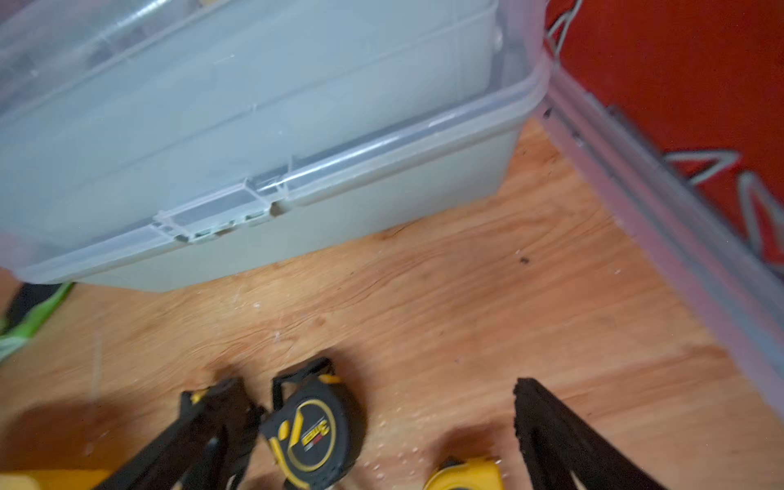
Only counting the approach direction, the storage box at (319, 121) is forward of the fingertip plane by 117 millimeters.
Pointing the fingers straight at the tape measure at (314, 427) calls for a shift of 50 millimeters left and 109 millimeters down.
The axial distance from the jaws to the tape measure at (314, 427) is 55 millimeters.
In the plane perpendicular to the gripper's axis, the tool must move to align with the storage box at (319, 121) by 41 millimeters left and 73 millimeters up.
